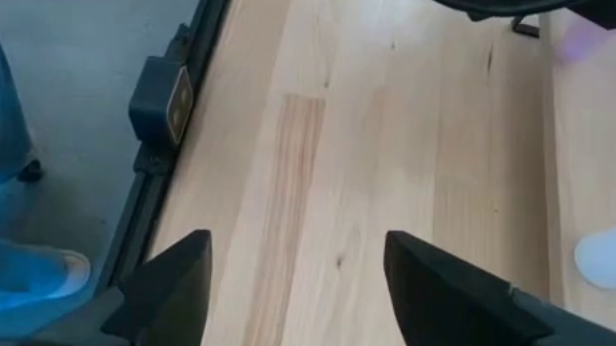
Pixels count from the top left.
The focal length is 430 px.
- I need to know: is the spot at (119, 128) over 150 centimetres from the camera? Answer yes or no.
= no
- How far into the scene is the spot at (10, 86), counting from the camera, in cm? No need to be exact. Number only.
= 67
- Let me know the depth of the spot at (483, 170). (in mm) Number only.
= 355
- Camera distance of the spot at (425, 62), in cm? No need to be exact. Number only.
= 39
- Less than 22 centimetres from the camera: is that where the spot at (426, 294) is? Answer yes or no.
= yes
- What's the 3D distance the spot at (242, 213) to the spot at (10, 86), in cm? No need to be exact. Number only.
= 60
